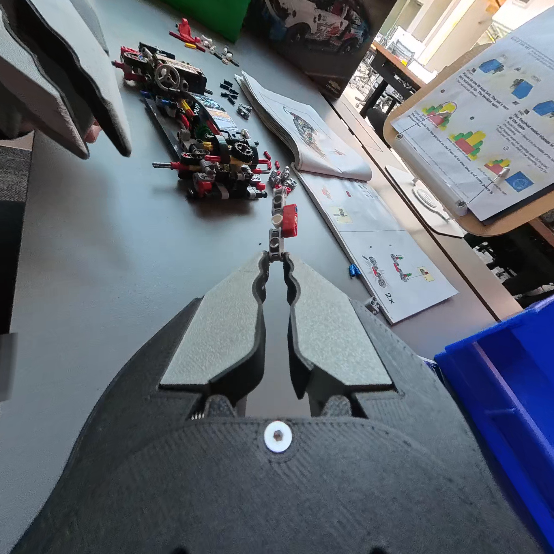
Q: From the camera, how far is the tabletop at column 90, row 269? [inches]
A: 6in
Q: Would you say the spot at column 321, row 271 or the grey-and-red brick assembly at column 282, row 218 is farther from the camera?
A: The spot at column 321, row 271
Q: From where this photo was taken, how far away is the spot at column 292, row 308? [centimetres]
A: 10cm
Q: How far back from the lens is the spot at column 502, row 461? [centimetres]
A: 22cm
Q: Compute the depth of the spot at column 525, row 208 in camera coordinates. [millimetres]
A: 389mm
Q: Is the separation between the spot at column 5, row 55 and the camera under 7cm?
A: No
